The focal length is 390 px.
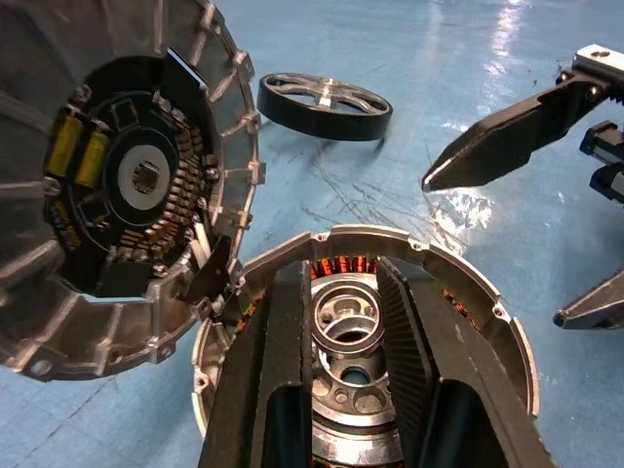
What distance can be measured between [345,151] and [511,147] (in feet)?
0.34

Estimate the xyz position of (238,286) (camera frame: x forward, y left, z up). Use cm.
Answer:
(12.9, 2.4, -1.7)

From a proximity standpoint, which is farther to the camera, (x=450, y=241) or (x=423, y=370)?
(x=450, y=241)

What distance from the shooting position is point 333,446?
0.10 m

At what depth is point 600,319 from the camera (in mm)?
121

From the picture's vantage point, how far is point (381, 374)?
111 mm

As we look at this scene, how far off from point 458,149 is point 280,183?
0.340ft

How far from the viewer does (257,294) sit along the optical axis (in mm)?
138

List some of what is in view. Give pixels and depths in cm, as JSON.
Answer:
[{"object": "grey ribbed metal lid", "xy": [128, 186], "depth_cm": 9.1}]

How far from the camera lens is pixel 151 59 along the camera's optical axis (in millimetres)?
84

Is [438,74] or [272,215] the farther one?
[438,74]

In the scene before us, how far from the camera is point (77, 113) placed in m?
0.07

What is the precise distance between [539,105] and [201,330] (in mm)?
152

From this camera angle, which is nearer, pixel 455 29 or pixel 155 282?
pixel 155 282

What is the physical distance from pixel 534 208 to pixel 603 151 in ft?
0.16

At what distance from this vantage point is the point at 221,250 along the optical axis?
118 millimetres

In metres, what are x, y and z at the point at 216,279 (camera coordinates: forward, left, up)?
(0.119, 0.029, -0.014)

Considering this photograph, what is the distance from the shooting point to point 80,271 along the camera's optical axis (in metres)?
0.08
